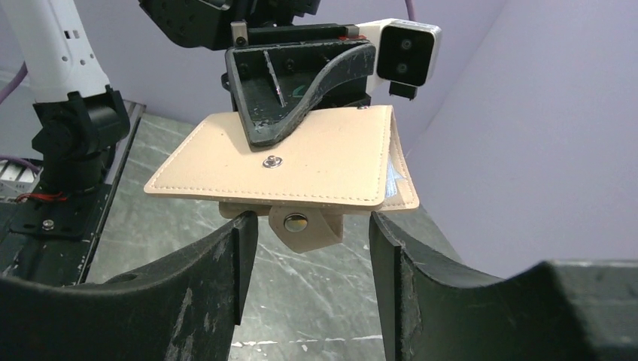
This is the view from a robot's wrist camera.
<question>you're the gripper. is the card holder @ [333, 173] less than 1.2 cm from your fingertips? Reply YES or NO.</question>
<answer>NO</answer>
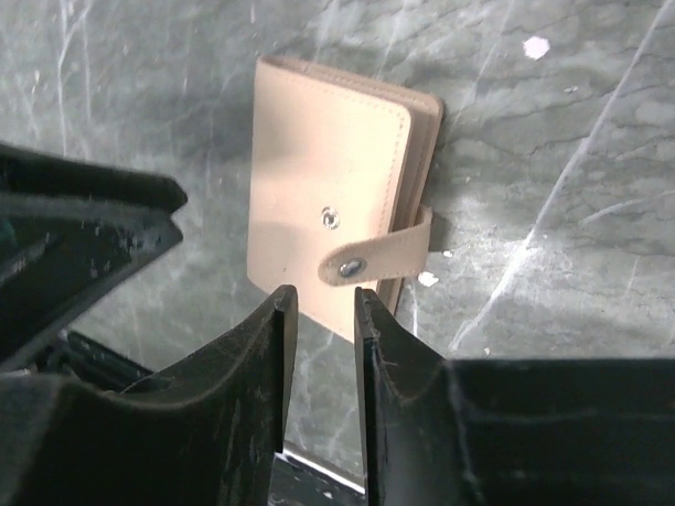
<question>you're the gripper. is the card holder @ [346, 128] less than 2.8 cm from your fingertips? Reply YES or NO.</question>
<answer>NO</answer>
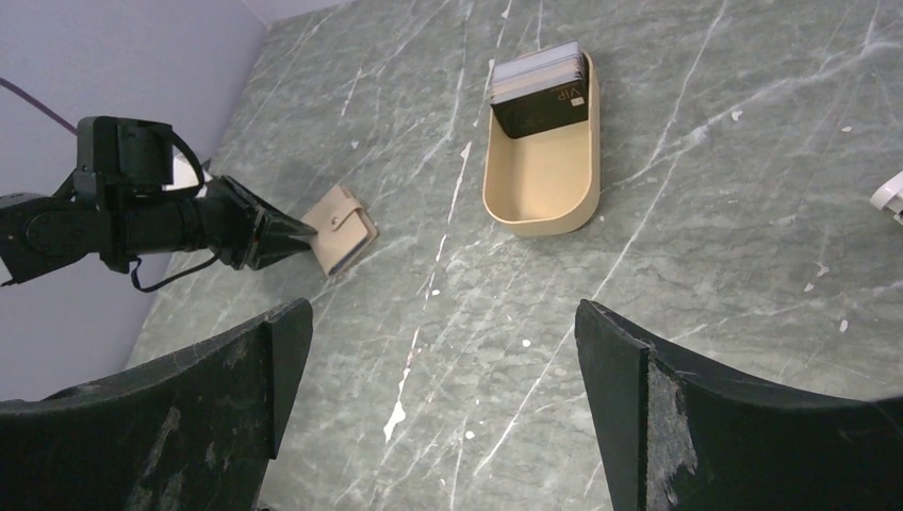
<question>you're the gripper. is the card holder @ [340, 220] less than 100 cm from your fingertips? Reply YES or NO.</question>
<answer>YES</answer>
